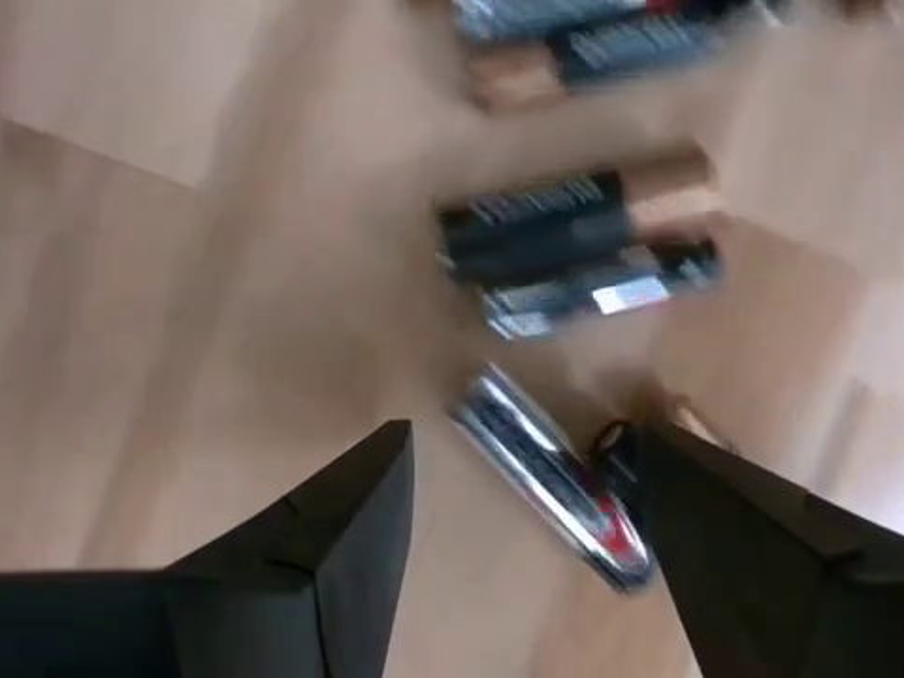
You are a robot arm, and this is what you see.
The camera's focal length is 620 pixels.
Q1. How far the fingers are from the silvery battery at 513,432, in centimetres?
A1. 0.5 centimetres

